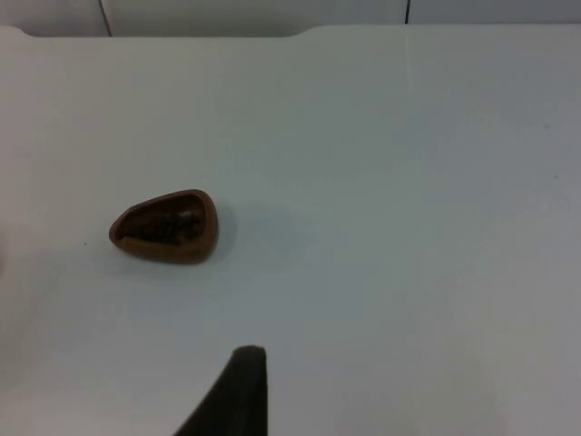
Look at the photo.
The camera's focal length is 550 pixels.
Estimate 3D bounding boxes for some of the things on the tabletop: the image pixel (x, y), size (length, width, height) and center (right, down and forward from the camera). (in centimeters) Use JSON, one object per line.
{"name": "brown wooden bowl", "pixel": [182, 226], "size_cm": [9.2, 7.0, 2.4], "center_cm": [-11.1, 1.3, 49.4]}

